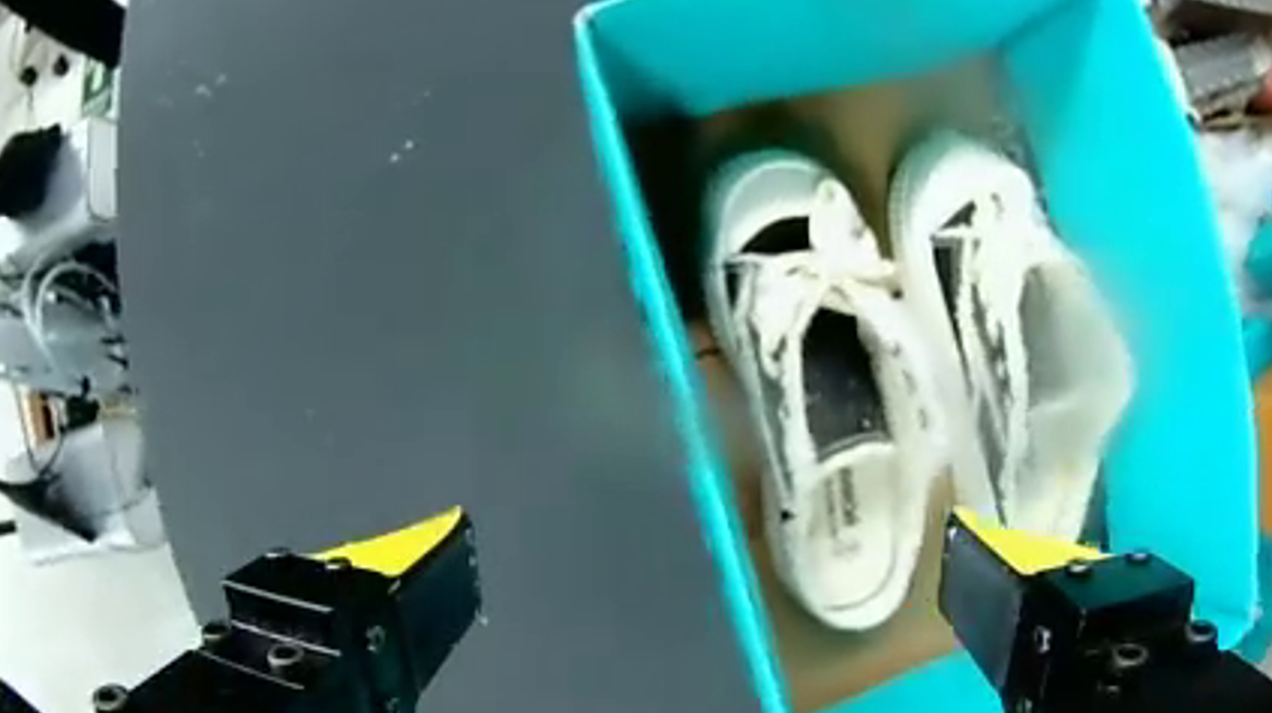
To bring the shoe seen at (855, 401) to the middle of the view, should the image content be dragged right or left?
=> left
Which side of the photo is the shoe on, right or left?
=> right
